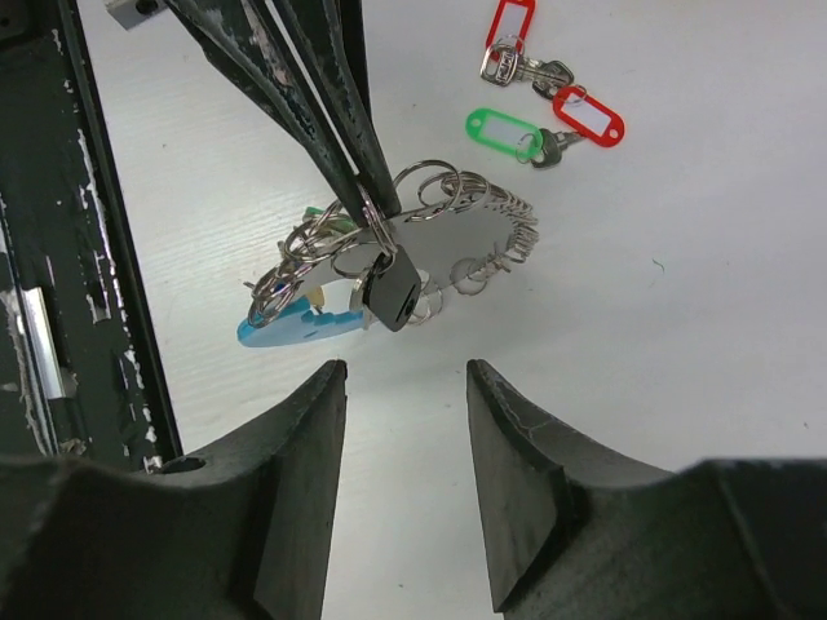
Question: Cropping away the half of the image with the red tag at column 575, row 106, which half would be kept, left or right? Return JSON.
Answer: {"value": "left"}

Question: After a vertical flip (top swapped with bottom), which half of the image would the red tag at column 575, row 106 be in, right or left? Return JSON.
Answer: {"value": "right"}

